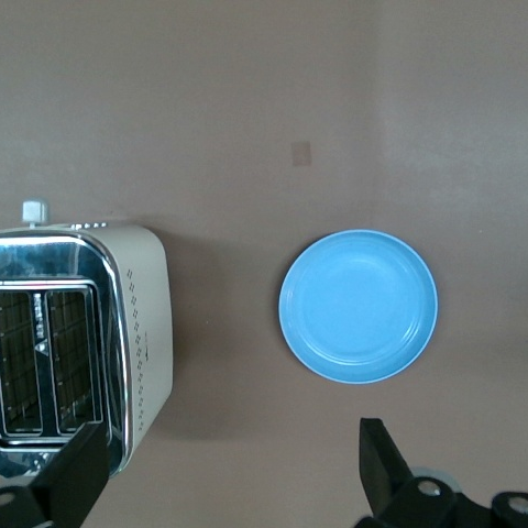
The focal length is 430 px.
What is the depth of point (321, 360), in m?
0.559
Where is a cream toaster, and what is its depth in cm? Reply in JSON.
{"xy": [63, 341], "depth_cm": 40.0}
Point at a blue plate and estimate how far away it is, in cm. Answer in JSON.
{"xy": [358, 304], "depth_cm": 55.4}
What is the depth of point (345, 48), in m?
0.518
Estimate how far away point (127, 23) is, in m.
0.523
